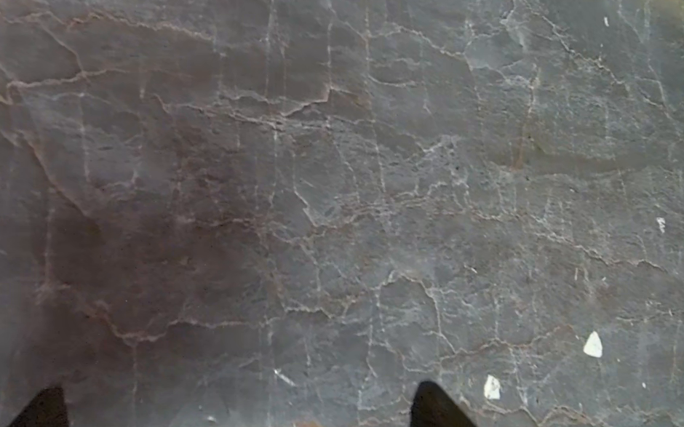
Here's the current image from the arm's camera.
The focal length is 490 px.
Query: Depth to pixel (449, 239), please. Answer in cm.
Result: About 18.1 centimetres.
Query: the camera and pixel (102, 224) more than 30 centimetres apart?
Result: no
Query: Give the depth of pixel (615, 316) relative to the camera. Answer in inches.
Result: Roughly 8.6 inches.
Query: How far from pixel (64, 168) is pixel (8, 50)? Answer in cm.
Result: Around 3.3 centimetres, point to point.
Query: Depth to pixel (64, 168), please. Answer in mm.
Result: Estimated at 120 millimetres.
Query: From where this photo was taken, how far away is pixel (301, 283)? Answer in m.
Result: It's about 0.154 metres away.
